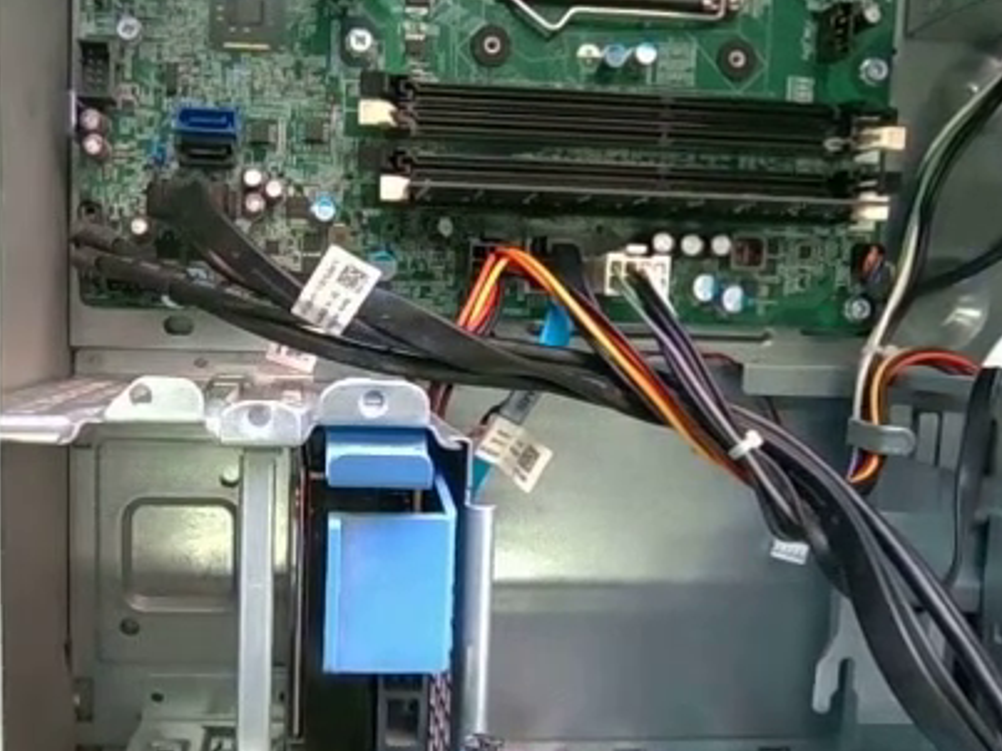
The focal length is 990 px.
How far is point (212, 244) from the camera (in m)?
0.233
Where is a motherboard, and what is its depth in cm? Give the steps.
Location: (433, 38)
Edge pixels: (77, 58), (890, 71)
Size in pixels = sqrt((890 - 77)^2 + (71 - 58)^2) = 813 px
True size: about 24.1 cm
Depth = focal length * true size / size in pixels = 990 * 24.1 / 813 = 29.3 cm
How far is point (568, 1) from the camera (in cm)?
28.7
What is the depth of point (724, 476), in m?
0.326
